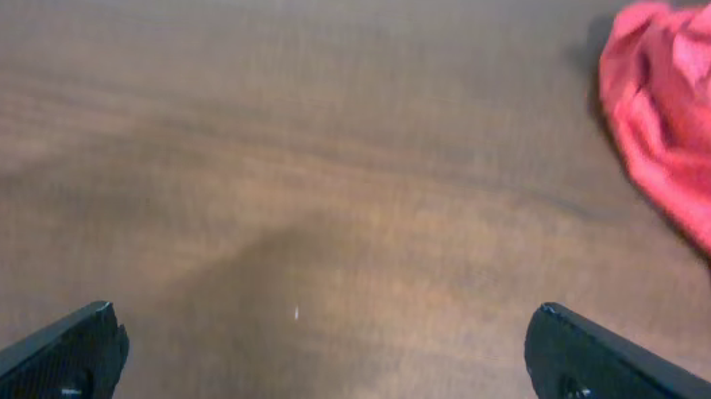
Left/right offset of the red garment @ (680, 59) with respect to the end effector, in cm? 22.1 cm right
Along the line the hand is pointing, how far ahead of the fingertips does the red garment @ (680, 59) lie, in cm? about 20.3 cm
